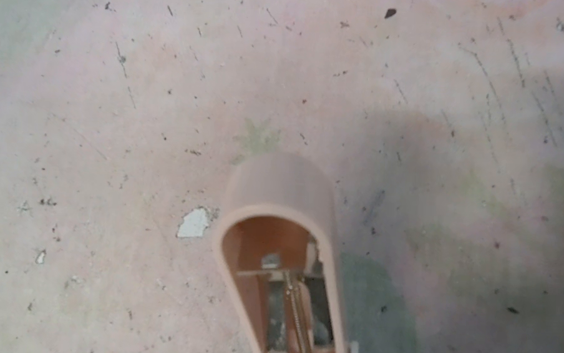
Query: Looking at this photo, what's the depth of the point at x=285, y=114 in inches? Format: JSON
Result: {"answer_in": 6.2}
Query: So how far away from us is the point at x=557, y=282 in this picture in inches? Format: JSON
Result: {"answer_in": 4.7}
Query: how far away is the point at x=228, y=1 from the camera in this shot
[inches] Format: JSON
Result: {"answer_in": 7.1}
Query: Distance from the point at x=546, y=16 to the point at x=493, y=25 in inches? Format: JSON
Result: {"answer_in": 0.7}
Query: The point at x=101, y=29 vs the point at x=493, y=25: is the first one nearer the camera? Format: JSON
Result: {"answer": false}
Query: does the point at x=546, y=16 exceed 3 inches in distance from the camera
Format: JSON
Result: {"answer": true}
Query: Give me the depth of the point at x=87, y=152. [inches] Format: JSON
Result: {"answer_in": 6.7}
